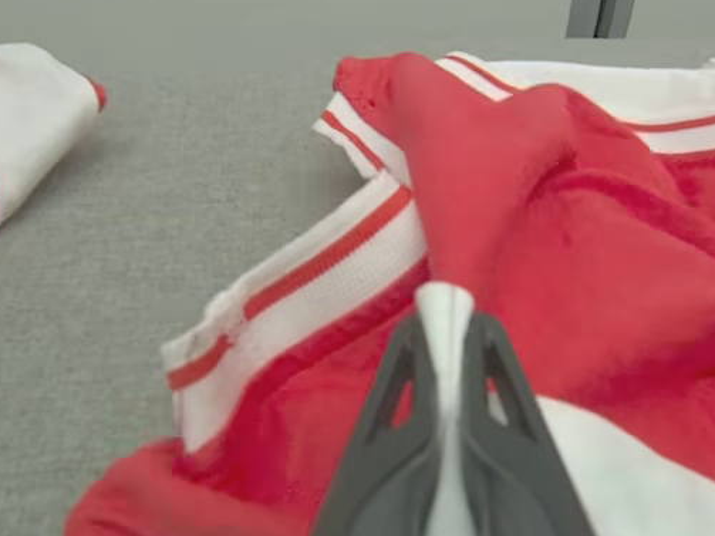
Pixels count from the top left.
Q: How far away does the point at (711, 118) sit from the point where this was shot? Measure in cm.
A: about 19.7 cm
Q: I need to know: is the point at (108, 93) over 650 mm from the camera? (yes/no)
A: no
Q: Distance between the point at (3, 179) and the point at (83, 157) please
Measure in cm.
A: about 4.0 cm
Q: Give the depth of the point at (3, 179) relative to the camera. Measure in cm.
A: about 22.7 cm
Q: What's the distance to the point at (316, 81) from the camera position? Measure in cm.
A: about 31.6 cm
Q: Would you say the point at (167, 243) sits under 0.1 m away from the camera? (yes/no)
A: no
